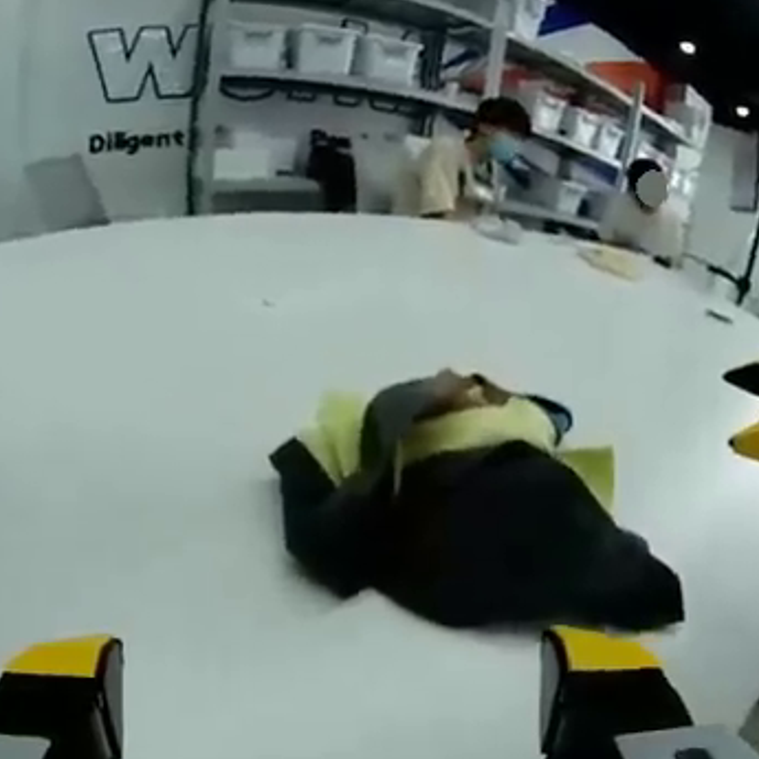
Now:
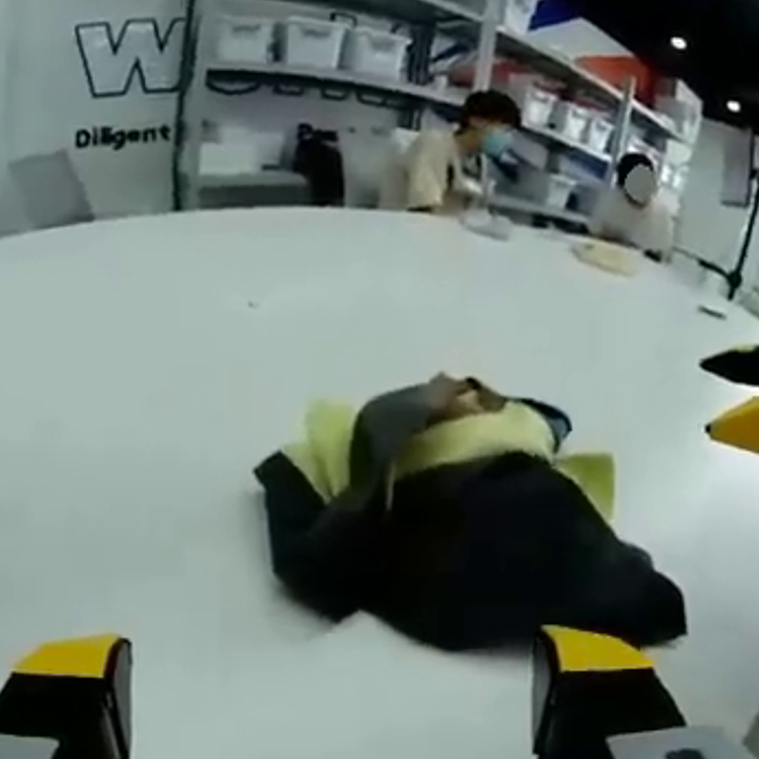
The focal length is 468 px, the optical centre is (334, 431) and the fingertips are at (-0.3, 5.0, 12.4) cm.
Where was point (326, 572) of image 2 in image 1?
[336, 552]
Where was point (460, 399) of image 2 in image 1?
[466, 393]
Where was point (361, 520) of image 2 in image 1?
[369, 503]
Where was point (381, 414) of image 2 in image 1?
[390, 405]
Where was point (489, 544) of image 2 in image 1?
[491, 527]
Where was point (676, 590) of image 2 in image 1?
[674, 577]
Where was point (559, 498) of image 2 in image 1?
[560, 487]
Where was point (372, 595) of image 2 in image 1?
[380, 574]
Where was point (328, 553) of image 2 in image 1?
[338, 534]
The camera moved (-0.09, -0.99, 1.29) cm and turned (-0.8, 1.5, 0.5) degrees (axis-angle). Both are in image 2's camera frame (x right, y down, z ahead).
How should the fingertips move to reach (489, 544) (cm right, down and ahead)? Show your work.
Match in image 1: (491, 527)
Lens distortion: small
With the camera's turn undone = (491, 527) rotated by (0.8, -1.5, -0.5) degrees = (478, 518)
Parallax in y = 518 - 544 = -26 px
Pixels from centre = 518 - 431 = 87 px
Depth = (focal length · move down - pixels from centre · move ahead) / parallax = (468 · (-0.99) - 87 · 1.29) / (-26) = (-463.32 - 112.23) / (-26) = -575.55 / (-26) = 22.1 cm
Right of the camera ≈ 7.8 cm
Down from the camera ≈ 5.7 cm
From the fingertips = (right, down, depth) - fingertips = (7.8, 5.7, 22.1) - (-0.3, 5.0, 12.4) = (8.1, 0.7, 9.7) cm
Is that point where the fingertips would close? no
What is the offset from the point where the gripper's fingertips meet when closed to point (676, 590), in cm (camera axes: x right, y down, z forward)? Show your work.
Match in image 1: (674, 577)
Lens distortion: too large to triangulate
Depth by eye ≈ 20.8 cm
Right of the camera ≈ 20.1 cm
Down from the camera ≈ 9.3 cm
From the fingertips = (right, down, depth) - fingertips = (20.1, 9.3, 20.8) - (-0.3, 5.0, 12.4) = (20.4, 4.3, 8.4) cm
Is that point where the fingertips would close? no
